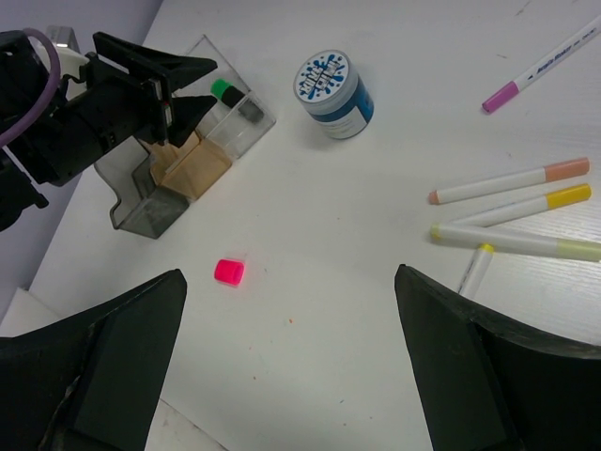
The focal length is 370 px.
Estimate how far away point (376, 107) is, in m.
0.41
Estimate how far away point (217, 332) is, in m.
0.42
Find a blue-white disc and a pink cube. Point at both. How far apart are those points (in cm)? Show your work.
Blue-white disc: at (333, 84), depth ≈ 35.8 cm
Pink cube: at (230, 271), depth ≈ 41.9 cm
Offset in the image plane ≈ 21.8 cm
Depth offset = 41.9 - 35.8 = 6.1 cm
Distance = √(offset in the image plane² + depth offset²) = √(21.8² + 6.1²) = 22.6 cm
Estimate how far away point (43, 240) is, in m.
0.66
